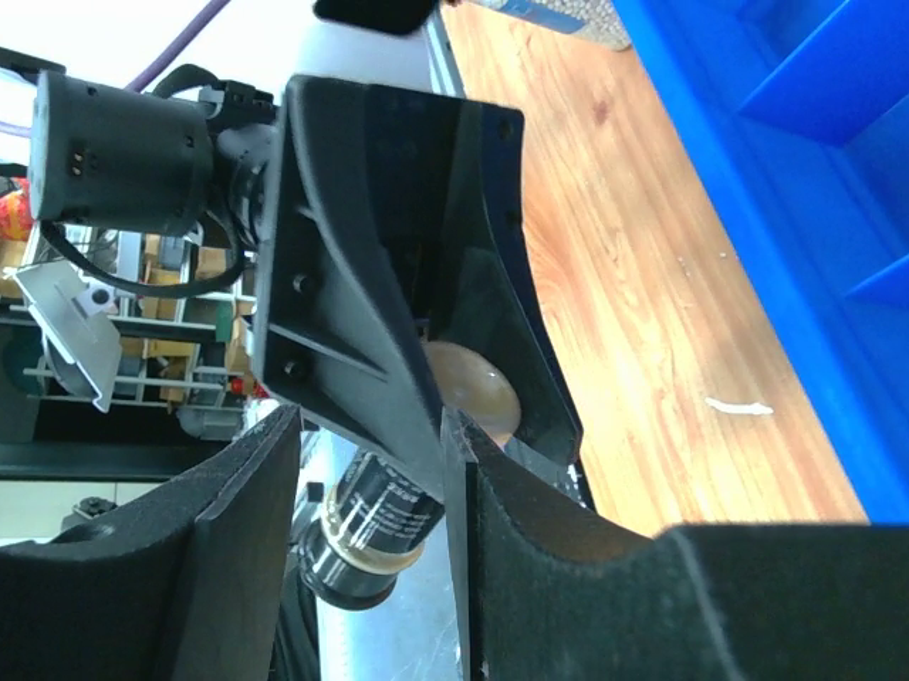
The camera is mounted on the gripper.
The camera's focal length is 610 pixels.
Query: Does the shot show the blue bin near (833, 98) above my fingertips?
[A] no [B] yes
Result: [B]
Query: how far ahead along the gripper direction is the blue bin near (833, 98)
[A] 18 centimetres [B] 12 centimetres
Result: [B]
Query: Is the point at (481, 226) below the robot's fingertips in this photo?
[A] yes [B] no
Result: [B]
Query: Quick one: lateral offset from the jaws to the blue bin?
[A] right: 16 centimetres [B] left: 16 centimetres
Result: [A]
